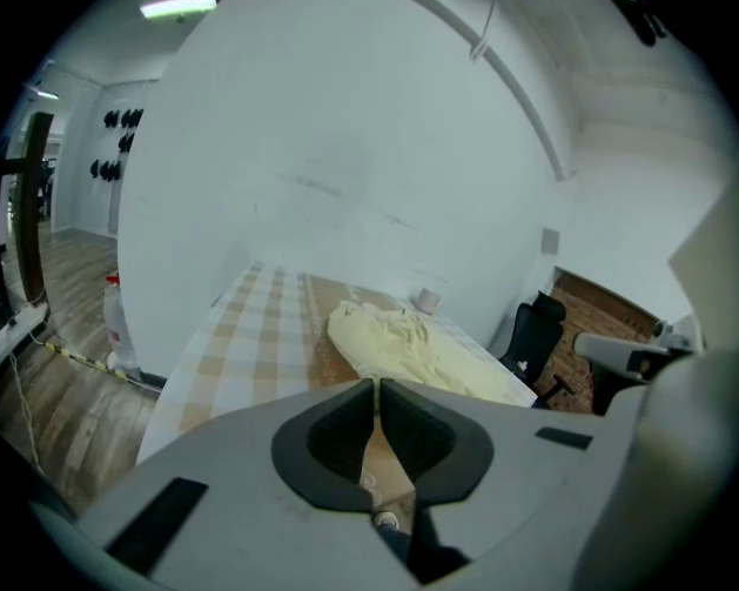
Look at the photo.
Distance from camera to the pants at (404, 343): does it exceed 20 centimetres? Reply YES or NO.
YES
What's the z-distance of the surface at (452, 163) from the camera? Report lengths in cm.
59.1 centimetres
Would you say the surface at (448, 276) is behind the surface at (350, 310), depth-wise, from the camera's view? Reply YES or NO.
YES
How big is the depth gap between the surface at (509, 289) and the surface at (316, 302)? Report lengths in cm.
70.0 centimetres
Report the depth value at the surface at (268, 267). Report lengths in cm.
51.7 centimetres
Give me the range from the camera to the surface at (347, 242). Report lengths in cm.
60.5 centimetres
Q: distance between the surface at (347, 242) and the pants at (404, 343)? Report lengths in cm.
39.2 centimetres
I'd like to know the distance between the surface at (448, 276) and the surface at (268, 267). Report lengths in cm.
78.8 centimetres
